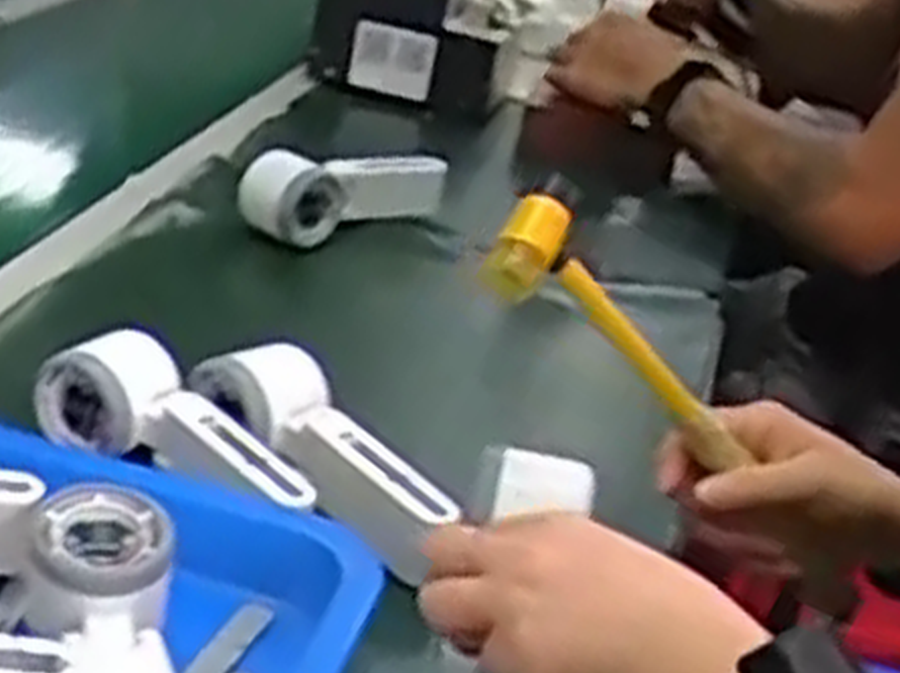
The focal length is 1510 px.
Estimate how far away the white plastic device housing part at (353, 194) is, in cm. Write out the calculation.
Endpoints: (236, 197), (439, 206)
True span ≈ 14.5 cm
Span in pixels = √((439 - 236)² + (206 - 197)²) = 203 px
Depth = focal length · true span / span in pixels = 1510 · 14.5 / 203 = 107.9 cm
